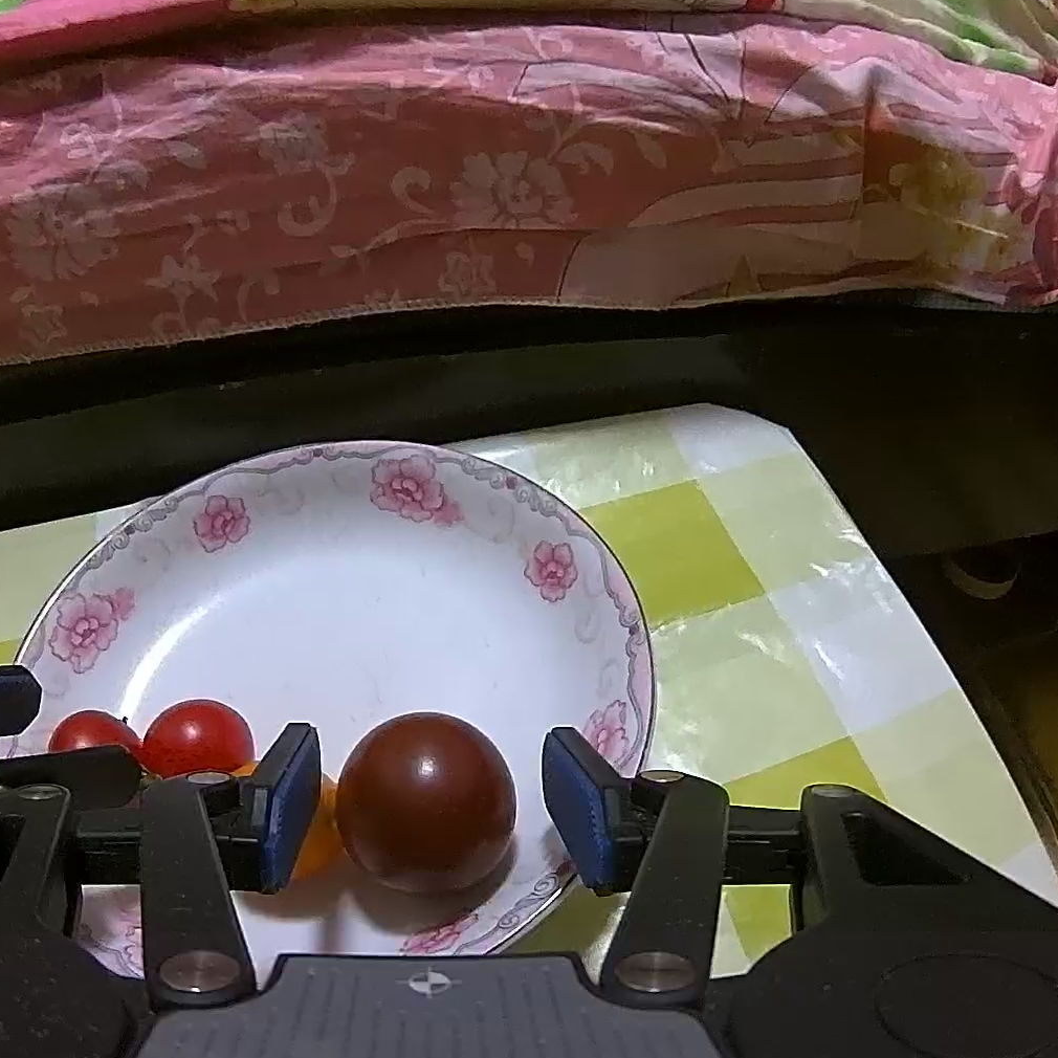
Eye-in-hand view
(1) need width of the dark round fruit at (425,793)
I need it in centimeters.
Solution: 4.0cm
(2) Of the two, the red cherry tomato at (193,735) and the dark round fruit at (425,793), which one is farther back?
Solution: the red cherry tomato
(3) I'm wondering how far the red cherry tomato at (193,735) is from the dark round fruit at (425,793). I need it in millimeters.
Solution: 66mm
